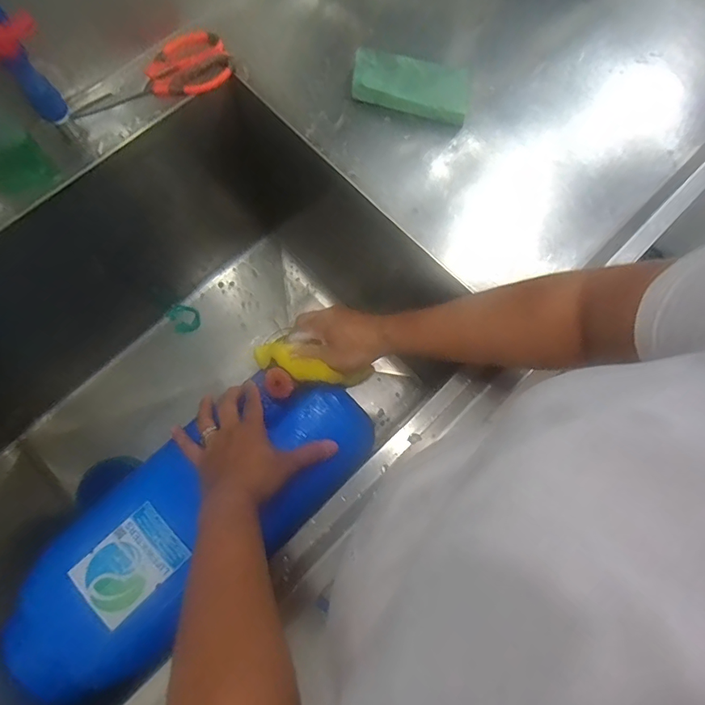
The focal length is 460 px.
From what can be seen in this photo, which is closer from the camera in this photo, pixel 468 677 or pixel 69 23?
pixel 468 677

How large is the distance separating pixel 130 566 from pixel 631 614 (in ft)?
1.50

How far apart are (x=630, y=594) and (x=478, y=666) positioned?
0.06 meters

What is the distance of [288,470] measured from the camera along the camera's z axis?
1.496 ft

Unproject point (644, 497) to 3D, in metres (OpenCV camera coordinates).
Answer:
(0.106, 0.053, 0.166)

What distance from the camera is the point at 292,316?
2.919 ft

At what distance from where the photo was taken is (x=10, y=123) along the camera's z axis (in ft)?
1.51

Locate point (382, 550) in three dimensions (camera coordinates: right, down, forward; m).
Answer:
(0.021, 0.134, 0.310)

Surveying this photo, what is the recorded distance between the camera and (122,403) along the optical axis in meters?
0.84

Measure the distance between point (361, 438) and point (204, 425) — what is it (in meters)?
0.18

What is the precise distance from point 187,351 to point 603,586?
2.683 feet

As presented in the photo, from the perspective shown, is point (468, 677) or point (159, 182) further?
point (159, 182)

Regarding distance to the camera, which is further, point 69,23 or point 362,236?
point 362,236

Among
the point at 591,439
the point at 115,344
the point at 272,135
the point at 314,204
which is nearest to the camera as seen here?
the point at 591,439

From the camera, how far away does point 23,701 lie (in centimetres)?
43.1

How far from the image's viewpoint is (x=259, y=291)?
0.91 meters

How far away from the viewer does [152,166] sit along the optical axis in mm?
817

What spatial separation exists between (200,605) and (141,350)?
0.63 metres

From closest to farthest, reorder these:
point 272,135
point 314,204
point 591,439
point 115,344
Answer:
point 591,439 < point 272,135 < point 314,204 < point 115,344

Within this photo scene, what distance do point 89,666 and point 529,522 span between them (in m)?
0.50

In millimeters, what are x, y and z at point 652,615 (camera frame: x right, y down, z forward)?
(96, 84, 146)

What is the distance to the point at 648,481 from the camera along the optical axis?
0.551ft

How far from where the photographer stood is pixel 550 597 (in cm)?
16.6
